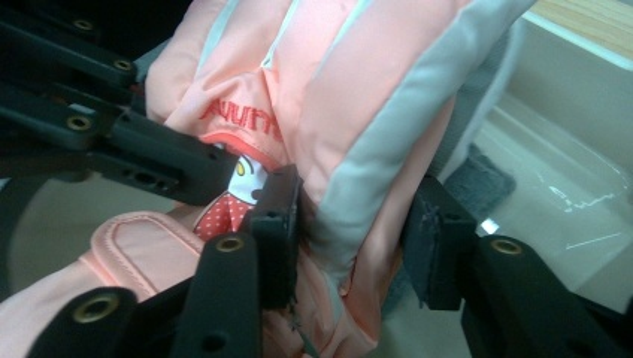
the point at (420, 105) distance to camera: 7 centimeters
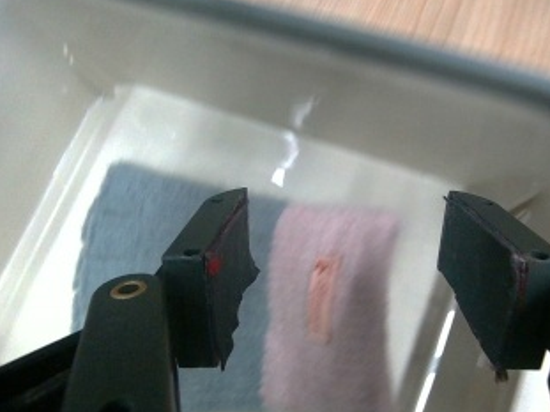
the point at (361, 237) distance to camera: 18 centimeters
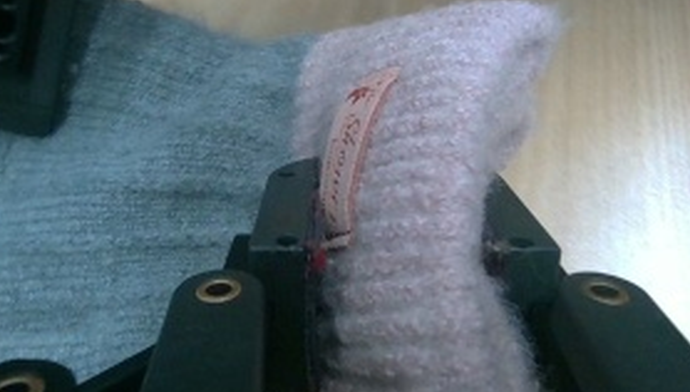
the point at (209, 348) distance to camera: 6 centimeters
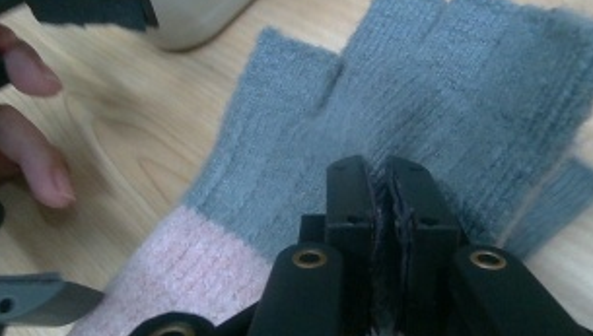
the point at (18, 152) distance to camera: 18 centimeters
